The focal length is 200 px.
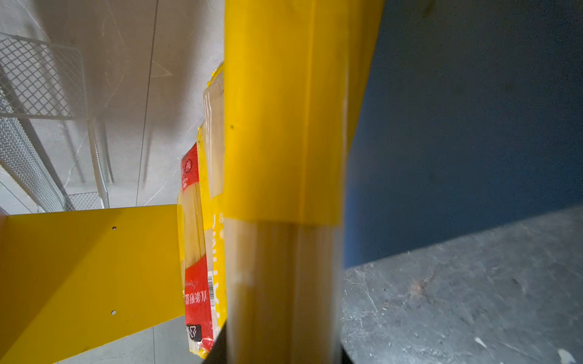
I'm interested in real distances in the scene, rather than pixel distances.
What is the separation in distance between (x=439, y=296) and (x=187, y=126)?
1.632 ft

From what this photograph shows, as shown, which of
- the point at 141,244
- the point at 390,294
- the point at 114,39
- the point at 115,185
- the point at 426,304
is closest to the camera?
the point at 426,304

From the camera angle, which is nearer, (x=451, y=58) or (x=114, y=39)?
(x=451, y=58)

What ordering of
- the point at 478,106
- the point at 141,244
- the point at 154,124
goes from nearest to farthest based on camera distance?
the point at 478,106, the point at 141,244, the point at 154,124

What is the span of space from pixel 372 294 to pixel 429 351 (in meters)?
0.070

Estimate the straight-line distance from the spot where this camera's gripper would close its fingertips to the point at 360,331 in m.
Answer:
0.260

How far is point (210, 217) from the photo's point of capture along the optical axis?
9.81 inches

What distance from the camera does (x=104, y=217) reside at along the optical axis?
35.8 cm

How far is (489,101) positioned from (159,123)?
0.495 m

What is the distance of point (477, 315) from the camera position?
188 millimetres

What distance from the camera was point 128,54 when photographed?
292mm

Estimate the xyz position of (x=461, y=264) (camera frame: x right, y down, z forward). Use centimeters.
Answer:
(17.5, 7.4, 19.6)

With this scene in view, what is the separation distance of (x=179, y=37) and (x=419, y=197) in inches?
14.35

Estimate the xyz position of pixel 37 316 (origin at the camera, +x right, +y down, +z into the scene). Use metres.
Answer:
(-0.332, 0.173, 0.278)

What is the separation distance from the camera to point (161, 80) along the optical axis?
0.341 metres

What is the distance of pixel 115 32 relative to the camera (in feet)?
0.866

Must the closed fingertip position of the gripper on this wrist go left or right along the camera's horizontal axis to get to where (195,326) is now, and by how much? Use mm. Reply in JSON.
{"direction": "left", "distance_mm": 107}

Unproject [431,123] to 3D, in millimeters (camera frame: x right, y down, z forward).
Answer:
(150, -54, 202)

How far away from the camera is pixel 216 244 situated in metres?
0.235

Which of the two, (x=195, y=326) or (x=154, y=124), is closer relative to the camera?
(x=195, y=326)

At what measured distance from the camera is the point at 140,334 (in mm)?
754

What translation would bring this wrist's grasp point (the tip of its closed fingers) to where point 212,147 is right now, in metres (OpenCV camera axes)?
(-0.070, -0.085, 0.120)

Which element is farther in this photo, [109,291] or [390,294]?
[109,291]

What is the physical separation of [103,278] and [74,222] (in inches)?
3.91

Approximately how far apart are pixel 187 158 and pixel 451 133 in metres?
0.339

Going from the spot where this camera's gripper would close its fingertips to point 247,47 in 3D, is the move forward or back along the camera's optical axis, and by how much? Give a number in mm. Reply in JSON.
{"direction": "back", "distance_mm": 34}

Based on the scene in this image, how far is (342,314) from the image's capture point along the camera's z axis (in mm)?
302
